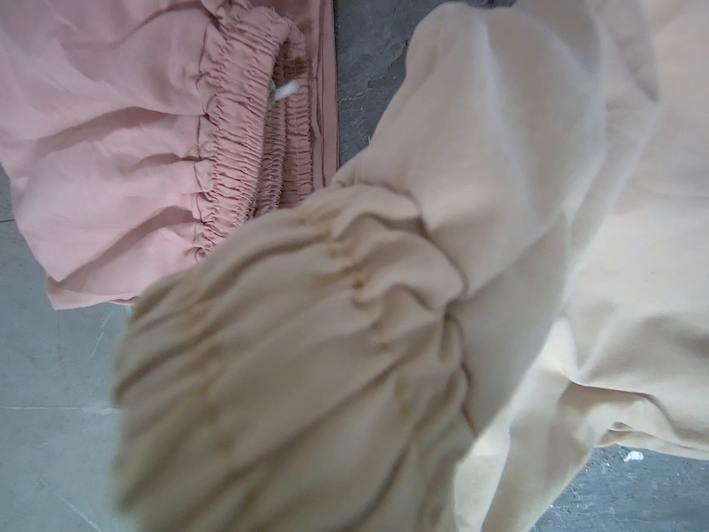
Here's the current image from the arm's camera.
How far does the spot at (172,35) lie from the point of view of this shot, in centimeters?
15.0 centimeters
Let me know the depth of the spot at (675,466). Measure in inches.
8.9 inches
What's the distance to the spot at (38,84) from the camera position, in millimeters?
165 millimeters
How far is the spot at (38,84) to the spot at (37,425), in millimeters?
359 millimeters
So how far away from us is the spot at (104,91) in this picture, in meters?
0.162 meters
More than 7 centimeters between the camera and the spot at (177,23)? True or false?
true
